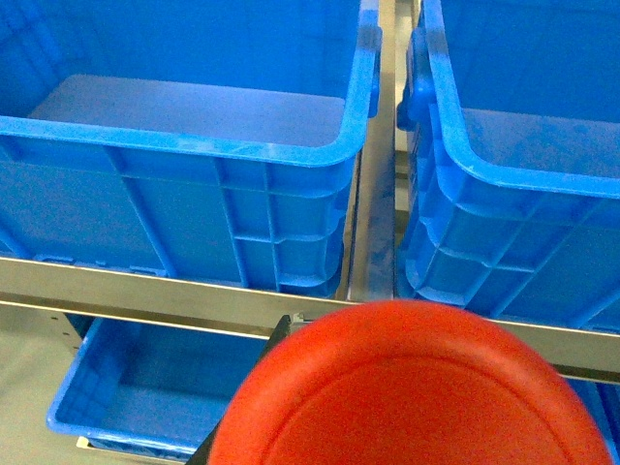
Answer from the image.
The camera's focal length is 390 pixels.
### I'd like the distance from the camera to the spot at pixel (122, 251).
0.311 meters

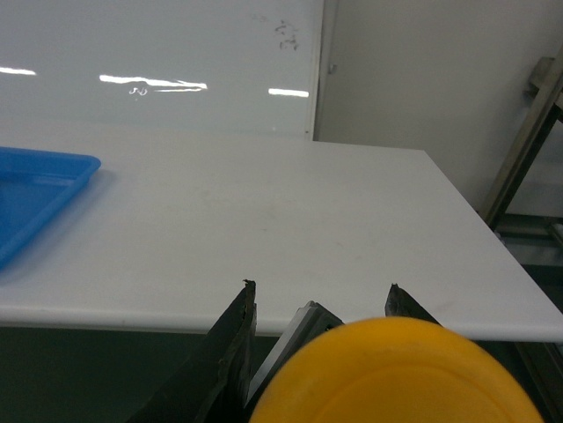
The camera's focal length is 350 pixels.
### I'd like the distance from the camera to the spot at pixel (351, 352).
0.064 meters

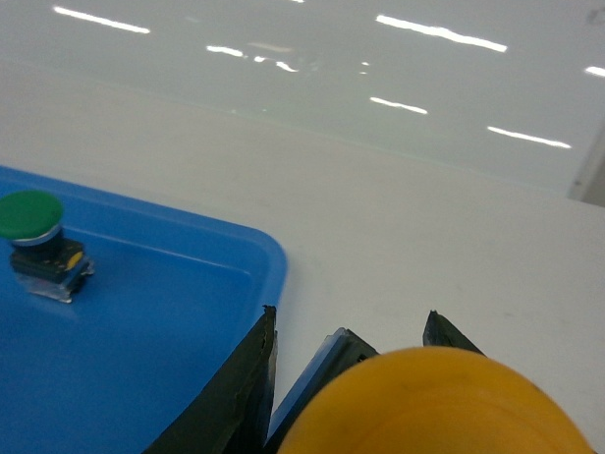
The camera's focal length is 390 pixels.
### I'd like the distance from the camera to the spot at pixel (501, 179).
0.506 meters

